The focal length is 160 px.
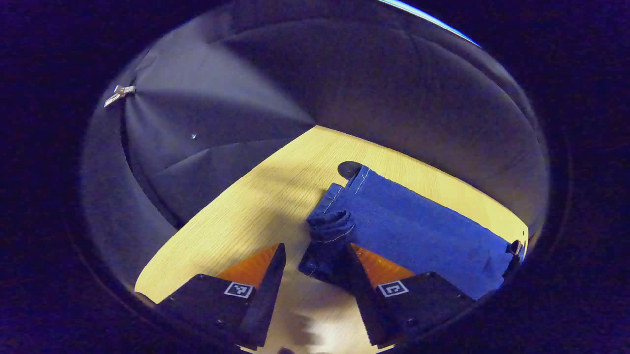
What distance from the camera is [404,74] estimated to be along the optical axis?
14.2 cm

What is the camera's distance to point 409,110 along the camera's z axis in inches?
7.58

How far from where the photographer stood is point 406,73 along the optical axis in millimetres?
139
